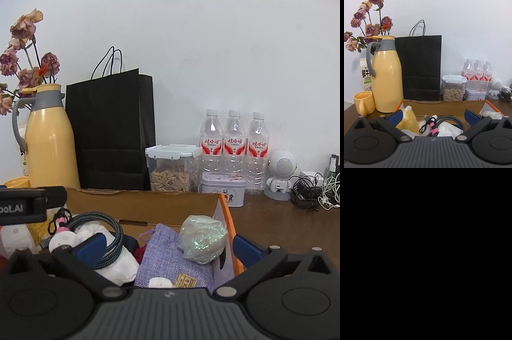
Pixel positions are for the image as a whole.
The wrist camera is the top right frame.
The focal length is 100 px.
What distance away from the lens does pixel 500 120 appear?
7.1 centimetres

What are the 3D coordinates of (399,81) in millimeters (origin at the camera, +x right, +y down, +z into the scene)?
(-118, -10, 392)

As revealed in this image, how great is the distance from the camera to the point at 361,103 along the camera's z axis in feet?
0.98

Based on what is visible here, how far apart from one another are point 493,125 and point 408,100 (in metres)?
0.30

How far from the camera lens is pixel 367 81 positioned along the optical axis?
43.7 centimetres

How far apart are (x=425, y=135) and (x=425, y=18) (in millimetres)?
591

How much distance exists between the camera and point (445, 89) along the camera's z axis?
45.9 cm

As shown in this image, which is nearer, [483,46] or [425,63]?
[425,63]

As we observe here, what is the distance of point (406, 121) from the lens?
19.5 centimetres

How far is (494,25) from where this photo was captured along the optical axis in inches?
17.40

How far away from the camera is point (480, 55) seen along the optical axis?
0.51 meters

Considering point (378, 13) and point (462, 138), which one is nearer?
point (462, 138)

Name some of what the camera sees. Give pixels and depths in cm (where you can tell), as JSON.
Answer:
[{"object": "yellow thermos", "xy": [387, 77], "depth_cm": 34.2}, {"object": "orange-edged cardboard box", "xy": [442, 105], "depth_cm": 34.2}, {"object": "yellow mug", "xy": [364, 102], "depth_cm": 32.0}, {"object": "coiled braided cable", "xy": [447, 118]}, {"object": "yellow plush toy", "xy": [408, 119], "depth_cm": 19.9}, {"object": "milk carton", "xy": [366, 76], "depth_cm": 42.8}]

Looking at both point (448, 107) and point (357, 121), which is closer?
point (357, 121)

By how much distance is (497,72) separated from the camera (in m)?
0.53

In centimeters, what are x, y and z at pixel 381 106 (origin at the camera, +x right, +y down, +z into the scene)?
(-19.3, 9.1, 36.1)

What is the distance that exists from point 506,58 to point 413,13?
0.70 meters

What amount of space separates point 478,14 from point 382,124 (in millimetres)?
708
